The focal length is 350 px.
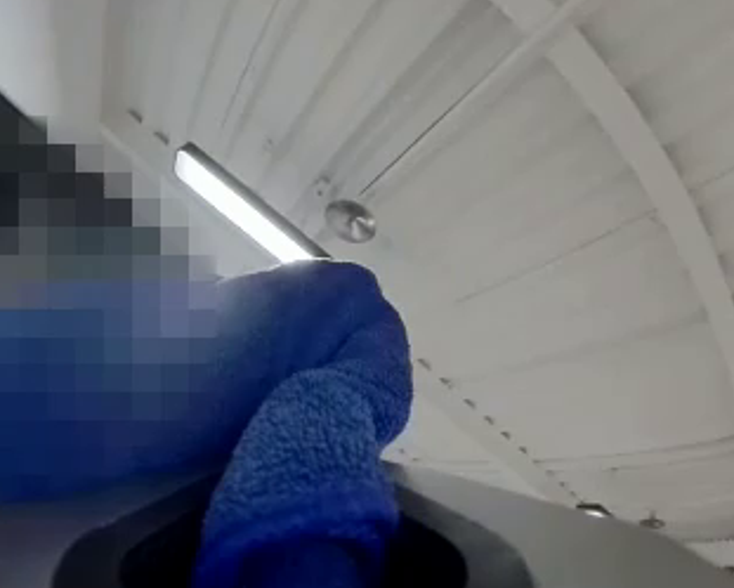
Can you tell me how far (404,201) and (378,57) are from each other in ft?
2.07

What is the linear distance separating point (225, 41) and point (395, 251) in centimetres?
129.2

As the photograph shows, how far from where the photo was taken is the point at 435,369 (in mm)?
2451

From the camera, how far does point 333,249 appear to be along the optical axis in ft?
6.59

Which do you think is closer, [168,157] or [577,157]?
[577,157]

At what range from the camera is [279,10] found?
1.10 meters

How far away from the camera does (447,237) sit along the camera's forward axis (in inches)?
64.78

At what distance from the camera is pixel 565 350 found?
6.095 feet

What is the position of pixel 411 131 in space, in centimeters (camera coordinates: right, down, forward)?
(19.1, -63.5, 133.0)

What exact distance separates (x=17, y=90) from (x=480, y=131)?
2.04 m

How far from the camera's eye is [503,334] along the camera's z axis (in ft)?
6.42

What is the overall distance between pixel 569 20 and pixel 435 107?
550 millimetres

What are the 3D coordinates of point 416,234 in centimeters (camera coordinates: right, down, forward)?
(24.1, -27.9, 170.4)

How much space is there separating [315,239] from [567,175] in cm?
130.8

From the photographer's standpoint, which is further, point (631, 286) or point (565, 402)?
point (565, 402)

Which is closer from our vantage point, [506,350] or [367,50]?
[367,50]

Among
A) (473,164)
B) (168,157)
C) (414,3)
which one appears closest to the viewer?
(414,3)

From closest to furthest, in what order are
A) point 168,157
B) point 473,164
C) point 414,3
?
point 414,3
point 473,164
point 168,157

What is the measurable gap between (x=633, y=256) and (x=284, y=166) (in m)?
1.64

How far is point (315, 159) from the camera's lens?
159.6 cm

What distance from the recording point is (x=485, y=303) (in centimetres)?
185.1

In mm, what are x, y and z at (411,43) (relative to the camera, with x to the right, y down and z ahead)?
(183, -857, 1079)

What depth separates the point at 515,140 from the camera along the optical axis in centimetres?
121.1
